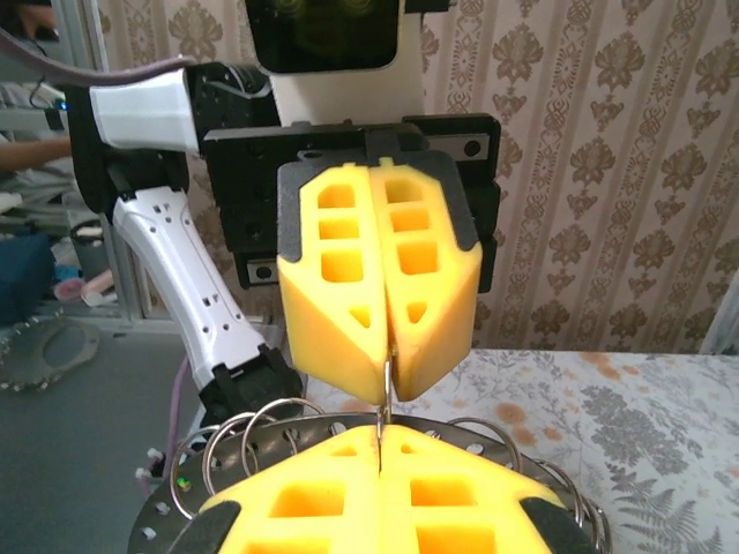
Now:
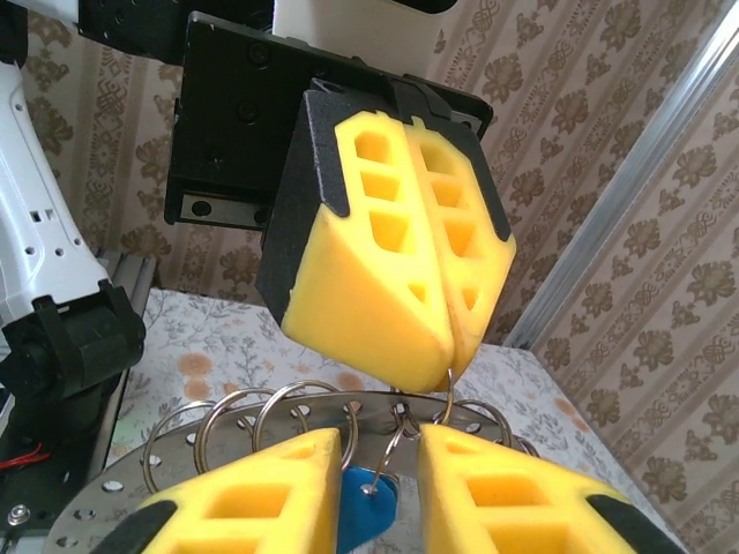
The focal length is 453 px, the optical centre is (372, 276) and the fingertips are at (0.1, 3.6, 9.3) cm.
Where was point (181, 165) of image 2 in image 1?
[235, 243]
